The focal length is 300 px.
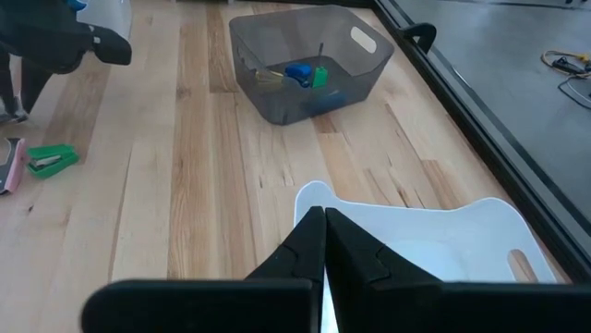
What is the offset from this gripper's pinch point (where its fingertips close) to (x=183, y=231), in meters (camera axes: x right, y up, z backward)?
(-0.117, -0.042, -0.175)

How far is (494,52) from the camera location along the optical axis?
8.767 ft

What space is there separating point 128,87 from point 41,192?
172 millimetres

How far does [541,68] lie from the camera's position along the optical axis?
2596 mm

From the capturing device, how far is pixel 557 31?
3128mm

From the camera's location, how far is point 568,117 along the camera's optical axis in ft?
7.206

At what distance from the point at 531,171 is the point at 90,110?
2168 mm

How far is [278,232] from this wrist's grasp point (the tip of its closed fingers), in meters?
0.197

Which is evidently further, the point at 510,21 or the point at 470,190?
the point at 510,21

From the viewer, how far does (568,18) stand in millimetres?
3385

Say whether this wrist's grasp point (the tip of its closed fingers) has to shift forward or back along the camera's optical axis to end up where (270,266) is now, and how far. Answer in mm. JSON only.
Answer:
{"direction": "back", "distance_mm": 46}

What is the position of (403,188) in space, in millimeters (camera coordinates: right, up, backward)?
(130, -24, -360)

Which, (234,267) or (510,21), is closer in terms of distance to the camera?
(234,267)

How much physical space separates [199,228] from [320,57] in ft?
1.157

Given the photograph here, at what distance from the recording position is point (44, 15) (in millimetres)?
247

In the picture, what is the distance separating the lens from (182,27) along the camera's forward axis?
1.654ft

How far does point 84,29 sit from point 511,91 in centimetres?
280.4

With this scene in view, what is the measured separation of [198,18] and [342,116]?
12.67 inches

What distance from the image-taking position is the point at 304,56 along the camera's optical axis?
49.5 cm

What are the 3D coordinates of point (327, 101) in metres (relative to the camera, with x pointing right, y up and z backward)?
(0.043, 0.089, -0.400)

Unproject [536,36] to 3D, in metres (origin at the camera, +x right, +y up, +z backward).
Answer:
(2.440, 1.326, -3.003)

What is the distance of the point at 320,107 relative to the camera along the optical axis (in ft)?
1.324

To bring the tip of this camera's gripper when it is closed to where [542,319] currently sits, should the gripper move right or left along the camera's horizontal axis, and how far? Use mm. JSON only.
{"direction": "right", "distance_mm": 19}

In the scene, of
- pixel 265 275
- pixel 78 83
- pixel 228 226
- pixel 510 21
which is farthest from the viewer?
pixel 510 21

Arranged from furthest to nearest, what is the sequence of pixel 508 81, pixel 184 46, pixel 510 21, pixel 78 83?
pixel 510 21 → pixel 508 81 → pixel 184 46 → pixel 78 83

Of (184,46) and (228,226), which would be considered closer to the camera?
(228,226)

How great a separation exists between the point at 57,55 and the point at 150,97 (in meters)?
0.126
